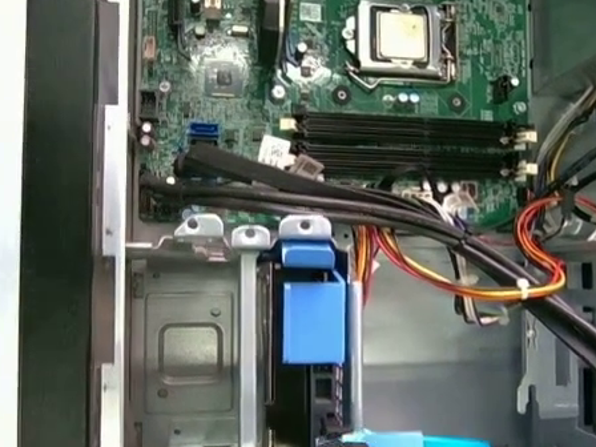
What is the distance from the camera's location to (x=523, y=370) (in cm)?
28.2

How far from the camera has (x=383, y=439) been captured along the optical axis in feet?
0.536

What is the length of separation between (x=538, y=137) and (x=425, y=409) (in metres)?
0.196

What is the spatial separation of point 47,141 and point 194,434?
0.216 meters

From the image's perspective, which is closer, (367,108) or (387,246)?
(387,246)

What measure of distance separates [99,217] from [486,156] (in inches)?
9.91

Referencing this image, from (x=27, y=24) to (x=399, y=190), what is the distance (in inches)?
8.37

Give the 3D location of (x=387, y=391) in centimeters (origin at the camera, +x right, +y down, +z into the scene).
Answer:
(5.7, 10.7, 32.7)

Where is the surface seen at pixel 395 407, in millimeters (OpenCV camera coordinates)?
(62, 118, 327)

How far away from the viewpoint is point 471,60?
0.342m

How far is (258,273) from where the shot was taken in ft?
0.587

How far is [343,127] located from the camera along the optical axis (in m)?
0.318

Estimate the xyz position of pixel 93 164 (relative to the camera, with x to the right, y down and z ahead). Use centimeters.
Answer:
(-5.8, -1.7, 15.2)

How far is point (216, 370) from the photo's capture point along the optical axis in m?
0.314

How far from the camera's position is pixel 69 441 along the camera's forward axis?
0.143 metres

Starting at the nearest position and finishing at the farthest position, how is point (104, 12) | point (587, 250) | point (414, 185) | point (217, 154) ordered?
1. point (104, 12)
2. point (217, 154)
3. point (587, 250)
4. point (414, 185)

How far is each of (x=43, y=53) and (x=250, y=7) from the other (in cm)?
19.5

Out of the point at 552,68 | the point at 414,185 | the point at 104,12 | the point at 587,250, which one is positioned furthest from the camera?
the point at 552,68

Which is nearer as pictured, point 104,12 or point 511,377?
point 104,12

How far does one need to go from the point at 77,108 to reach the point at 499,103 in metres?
0.273

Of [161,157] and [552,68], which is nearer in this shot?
[161,157]

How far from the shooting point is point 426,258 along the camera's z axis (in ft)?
1.117

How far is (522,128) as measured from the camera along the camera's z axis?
0.327 metres
